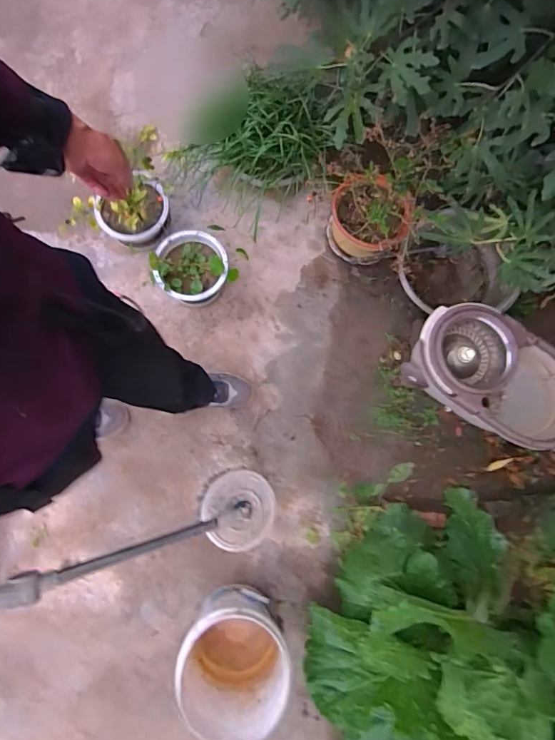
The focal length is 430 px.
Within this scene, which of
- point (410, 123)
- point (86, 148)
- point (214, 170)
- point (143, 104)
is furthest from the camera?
point (143, 104)

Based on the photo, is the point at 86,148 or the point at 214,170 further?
the point at 214,170

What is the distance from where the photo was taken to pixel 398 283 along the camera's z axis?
1450mm

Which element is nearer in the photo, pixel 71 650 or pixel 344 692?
pixel 344 692

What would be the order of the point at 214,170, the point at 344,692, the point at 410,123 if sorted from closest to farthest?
the point at 344,692 < the point at 410,123 < the point at 214,170

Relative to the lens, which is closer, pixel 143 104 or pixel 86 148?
pixel 86 148

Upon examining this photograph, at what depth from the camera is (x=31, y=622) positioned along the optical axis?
126.2cm

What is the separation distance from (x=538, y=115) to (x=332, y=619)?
139.5 cm

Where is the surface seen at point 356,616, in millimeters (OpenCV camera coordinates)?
(196, 617, 1201)

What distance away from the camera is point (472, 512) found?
3.769ft

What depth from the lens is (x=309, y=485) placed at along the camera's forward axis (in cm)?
135.2

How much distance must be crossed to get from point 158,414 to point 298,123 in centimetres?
101.1

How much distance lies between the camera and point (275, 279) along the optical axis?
144.1 centimetres

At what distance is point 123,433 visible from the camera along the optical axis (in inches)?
50.98

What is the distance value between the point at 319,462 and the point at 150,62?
1.612 meters

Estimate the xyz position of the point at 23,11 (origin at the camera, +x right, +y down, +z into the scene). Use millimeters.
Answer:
(-1015, -1436, 1520)

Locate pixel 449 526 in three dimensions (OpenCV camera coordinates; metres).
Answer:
(0.471, 0.418, 1.286)

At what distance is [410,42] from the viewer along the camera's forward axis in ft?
3.648

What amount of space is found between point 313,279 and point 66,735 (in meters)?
1.427

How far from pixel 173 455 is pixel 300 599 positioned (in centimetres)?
54.7

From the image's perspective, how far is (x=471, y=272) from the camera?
146.6 centimetres

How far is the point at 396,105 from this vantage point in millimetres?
1196

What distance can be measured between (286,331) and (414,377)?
42.6 centimetres
